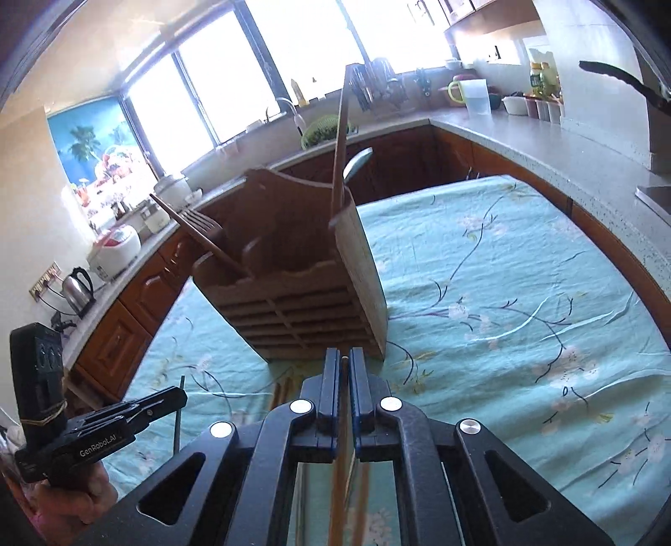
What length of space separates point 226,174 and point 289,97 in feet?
2.451

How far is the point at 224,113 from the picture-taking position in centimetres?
153.7

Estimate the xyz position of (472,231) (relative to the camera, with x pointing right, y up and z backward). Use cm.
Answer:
(18.4, 7.9, -32.4)

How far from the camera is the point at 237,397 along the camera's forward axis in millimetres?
257

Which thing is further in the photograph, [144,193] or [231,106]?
[144,193]

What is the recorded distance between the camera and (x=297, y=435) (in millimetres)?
67

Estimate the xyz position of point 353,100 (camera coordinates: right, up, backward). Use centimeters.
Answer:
(7.5, 111.0, -124.2)

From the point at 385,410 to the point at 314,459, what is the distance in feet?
0.086

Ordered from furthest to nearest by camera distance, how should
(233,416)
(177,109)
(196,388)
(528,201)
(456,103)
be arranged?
(177,109)
(456,103)
(528,201)
(196,388)
(233,416)

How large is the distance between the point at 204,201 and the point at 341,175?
4.725 feet

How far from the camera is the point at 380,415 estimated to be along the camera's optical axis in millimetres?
71

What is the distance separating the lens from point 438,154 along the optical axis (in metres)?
1.041

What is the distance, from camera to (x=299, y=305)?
0.667 feet

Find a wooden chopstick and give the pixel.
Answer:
[340, 462]

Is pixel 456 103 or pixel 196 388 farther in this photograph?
pixel 456 103

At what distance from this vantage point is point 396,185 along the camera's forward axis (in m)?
1.193

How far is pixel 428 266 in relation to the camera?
1.005 feet

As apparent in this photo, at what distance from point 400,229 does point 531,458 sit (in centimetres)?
34.9
